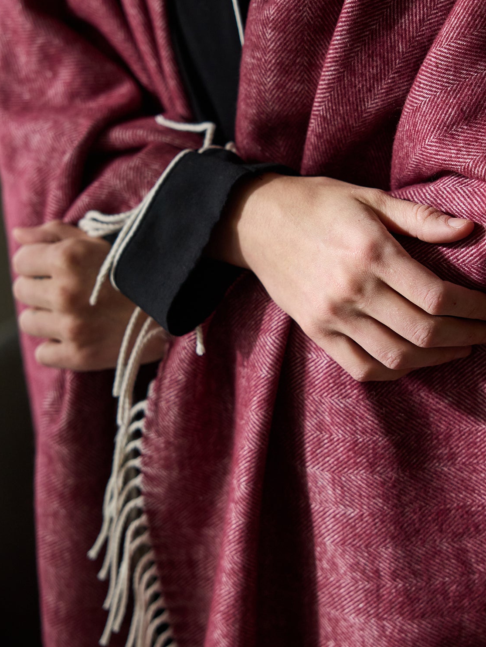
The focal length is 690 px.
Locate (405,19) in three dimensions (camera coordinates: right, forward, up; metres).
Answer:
(0.12, 0.48, 0.22)

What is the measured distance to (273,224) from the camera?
1.71 feet

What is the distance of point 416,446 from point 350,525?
0.27ft

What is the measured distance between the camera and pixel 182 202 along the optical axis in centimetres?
57

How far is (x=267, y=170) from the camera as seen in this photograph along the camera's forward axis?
552 millimetres

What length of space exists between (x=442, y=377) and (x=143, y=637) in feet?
1.40

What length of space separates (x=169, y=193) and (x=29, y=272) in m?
0.18

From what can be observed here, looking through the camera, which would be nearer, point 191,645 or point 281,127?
point 281,127

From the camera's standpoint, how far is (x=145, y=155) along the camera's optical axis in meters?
0.64

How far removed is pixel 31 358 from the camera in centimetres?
78

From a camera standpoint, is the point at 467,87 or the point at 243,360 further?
the point at 243,360

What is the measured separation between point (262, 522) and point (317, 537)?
0.21 feet

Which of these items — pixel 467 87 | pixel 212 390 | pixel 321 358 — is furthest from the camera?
pixel 212 390

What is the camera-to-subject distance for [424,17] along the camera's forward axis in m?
0.48

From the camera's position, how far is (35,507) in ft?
2.64

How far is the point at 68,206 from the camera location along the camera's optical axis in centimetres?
69

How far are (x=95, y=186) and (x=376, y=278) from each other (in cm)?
31

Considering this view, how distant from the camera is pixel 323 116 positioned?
52cm

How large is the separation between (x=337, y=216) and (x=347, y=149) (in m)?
0.08

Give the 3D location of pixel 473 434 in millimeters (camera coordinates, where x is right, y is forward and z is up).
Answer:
(178, 534, -86)

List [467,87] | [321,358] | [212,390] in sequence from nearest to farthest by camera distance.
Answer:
[467,87] < [321,358] < [212,390]

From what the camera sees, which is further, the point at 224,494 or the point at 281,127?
the point at 224,494

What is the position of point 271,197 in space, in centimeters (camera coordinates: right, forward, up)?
(2, 53, 10)
